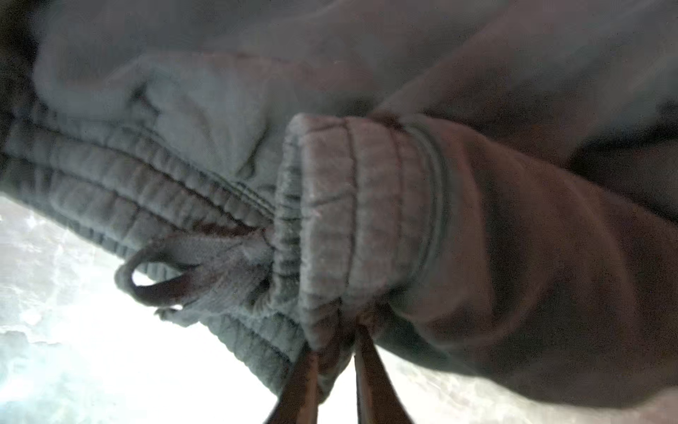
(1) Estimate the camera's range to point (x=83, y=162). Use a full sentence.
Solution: The camera's distance to point (x=83, y=162) comes out to 98 mm.
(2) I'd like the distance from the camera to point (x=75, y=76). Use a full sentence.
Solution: The z-distance from the camera to point (x=75, y=76) is 98 mm.
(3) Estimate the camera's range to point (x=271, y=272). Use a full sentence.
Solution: Measured from the camera, point (x=271, y=272) is 101 mm away.
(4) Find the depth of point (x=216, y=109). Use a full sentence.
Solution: From where the picture was taken, point (x=216, y=109) is about 97 mm away.
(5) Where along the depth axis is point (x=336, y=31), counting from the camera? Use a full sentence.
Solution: The distance from the camera to point (x=336, y=31) is 107 mm.
